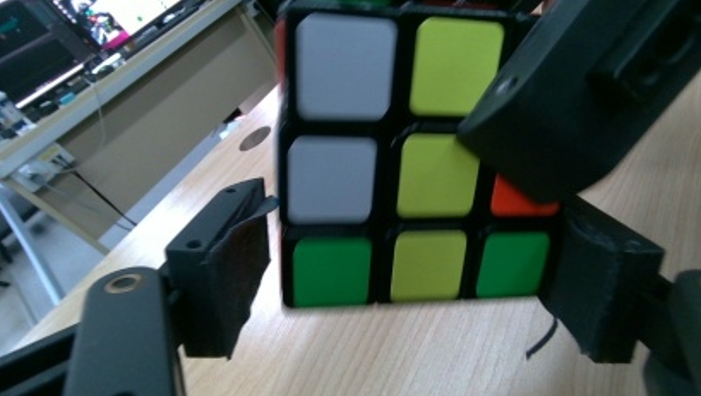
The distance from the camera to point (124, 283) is 0.069 metres.
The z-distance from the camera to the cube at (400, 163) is 0.094 metres.
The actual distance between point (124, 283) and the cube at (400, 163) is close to 0.065 metres.
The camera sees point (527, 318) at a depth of 0.171 metres.
